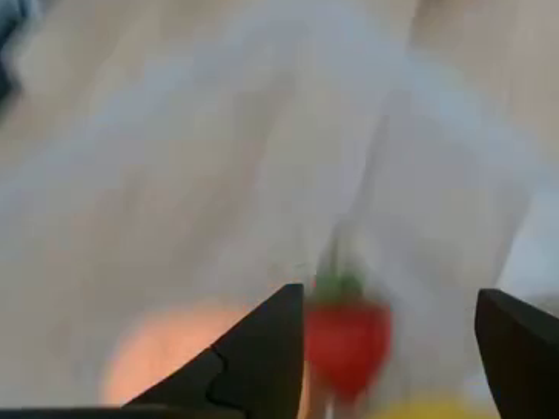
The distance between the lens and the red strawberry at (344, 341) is 14.9 cm.
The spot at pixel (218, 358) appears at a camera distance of 7.2 cm.
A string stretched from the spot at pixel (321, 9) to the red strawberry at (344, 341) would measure 17.0 cm.
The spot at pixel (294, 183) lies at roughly 20.8 cm from the camera.
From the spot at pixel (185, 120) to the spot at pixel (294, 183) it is 6.3 cm.
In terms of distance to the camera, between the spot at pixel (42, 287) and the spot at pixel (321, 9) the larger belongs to the spot at pixel (321, 9).
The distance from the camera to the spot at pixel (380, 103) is 21.6 cm.
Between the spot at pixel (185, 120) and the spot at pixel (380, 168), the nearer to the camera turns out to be the spot at pixel (380, 168).
